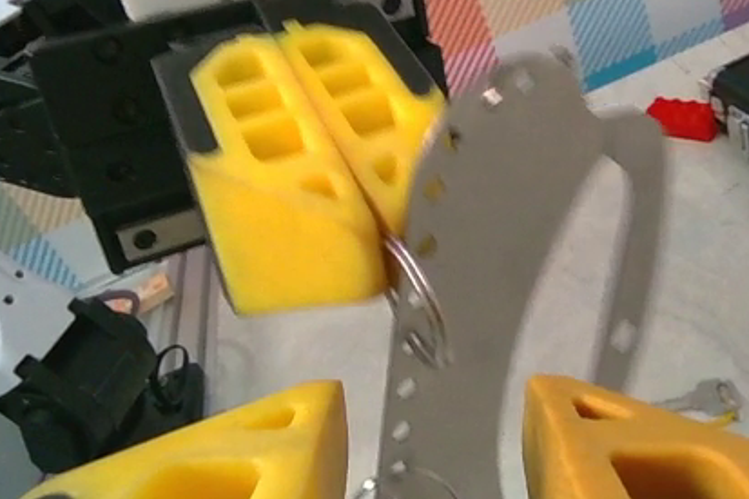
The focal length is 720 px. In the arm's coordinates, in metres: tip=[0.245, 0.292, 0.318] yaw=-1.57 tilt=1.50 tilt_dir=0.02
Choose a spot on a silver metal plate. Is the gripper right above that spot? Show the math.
Silver metal plate: pixel (485, 155)
Spot straight below the gripper: below the image
Gap right in the image: about 0.013 m
Gap up in the image: about 0.045 m
Image right, in the arm's axes = (cos(yaw), sin(yaw)) = (cos(-1.57), sin(-1.57)) = (0.001, -1.000)
Image up, in the arm's axes = (-sin(yaw), cos(yaw)) = (1.000, 0.001)
Move = gap right * image right + gap up * image up = 0.013 * (0.001, -1.000) + 0.045 * (1.000, 0.001) = (0.045, -0.013) m
Target = tip + move = (0.245, 0.292) + (0.045, -0.013) = (0.290, 0.279) m
Length of the move = sqrt(0.045^2 + (-0.013)^2) = 0.047 m
Lined up (within 0.02 m)? 0.047 >= 0.02, so no
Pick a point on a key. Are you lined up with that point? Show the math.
Key: pixel (713, 400)
Spot straight below the gripper: below the image
Gap right in the image: about 0.080 m
Gap up in the image: about 0.224 m
Image right, in the arm's axes = (cos(yaw), sin(yaw)) = (cos(-1.57), sin(-1.57)) = (0.001, -1.000)
Image up, in the arm's axes = (-sin(yaw), cos(yaw)) = (1.000, 0.001)
Move = gap right * image right + gap up * image up = 0.080 * (0.001, -1.000) + 0.224 * (1.000, 0.001) = (0.224, -0.080) m
Target = tip + move = (0.245, 0.292) + (0.224, -0.080) = (0.469, 0.212) m
Length of the move = sqrt(0.224^2 + (-0.080)^2) = 0.238 m
Lined up (within 0.02 m)? 0.238 >= 0.02, so no
